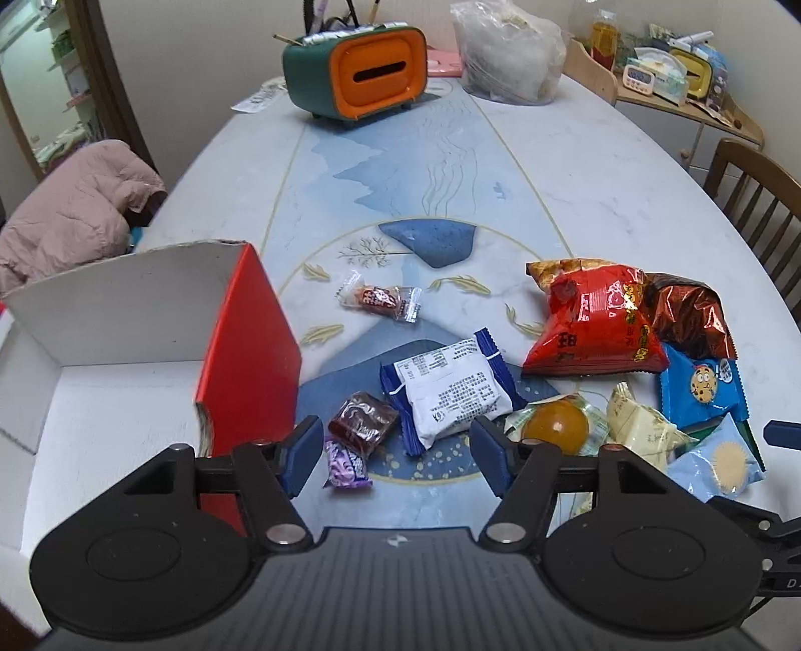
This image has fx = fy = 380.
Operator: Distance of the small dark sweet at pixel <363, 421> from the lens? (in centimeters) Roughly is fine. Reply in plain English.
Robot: From the viewpoint of this photo, the small dark sweet at pixel <363, 421> is 20 cm away.
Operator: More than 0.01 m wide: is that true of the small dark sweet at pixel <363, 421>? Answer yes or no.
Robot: Yes
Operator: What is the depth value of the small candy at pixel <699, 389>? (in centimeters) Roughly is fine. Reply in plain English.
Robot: From the lens, the small candy at pixel <699, 389> is about 19 cm away.
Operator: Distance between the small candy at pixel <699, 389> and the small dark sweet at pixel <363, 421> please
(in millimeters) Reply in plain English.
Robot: The vector from the small candy at pixel <699, 389> to the small dark sweet at pixel <363, 421> has a length of 226 mm.
